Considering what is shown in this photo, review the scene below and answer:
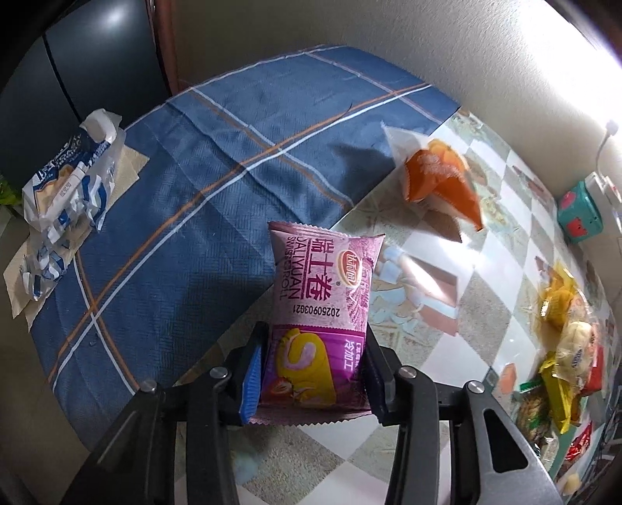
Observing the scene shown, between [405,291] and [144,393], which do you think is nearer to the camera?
[144,393]

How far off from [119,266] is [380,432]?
228mm

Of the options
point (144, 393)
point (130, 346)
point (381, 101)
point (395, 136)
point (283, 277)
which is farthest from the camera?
point (381, 101)

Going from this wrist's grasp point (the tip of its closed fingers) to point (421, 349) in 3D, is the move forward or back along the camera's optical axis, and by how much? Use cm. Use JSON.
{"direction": "forward", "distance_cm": 1.9}

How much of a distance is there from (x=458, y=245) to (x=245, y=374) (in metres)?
0.198

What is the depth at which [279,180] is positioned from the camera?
0.606 feet

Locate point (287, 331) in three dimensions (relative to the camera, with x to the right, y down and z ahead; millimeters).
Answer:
(-9, 25, 91)

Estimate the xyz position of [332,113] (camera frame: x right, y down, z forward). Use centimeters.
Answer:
(2.5, -17.2, 22.8)

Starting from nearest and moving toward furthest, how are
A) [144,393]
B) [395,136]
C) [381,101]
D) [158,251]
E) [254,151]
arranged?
1. [144,393]
2. [158,251]
3. [395,136]
4. [254,151]
5. [381,101]

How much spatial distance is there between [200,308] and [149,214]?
0.096 meters

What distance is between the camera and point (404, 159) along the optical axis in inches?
6.59

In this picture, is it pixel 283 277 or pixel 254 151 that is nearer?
pixel 283 277

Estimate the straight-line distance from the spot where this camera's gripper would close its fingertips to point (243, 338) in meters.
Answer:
0.044

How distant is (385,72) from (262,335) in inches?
17.82

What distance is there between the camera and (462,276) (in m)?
0.173

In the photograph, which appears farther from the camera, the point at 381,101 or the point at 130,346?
the point at 381,101

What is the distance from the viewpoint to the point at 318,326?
9.1 cm

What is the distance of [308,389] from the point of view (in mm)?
83

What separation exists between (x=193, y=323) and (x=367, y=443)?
0.460 ft

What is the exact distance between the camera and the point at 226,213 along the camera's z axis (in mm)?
169

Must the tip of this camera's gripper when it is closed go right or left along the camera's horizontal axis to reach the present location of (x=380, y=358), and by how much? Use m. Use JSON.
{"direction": "right", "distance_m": 0.027}

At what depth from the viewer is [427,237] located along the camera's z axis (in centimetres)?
18.2

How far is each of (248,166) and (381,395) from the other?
19.1 cm

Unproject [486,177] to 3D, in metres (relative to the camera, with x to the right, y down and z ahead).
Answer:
(0.225, -0.115, 0.229)

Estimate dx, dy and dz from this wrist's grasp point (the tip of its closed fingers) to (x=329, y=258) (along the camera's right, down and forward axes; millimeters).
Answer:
(9, -38, -27)

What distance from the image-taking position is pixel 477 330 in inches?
6.22

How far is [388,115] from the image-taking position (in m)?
0.241
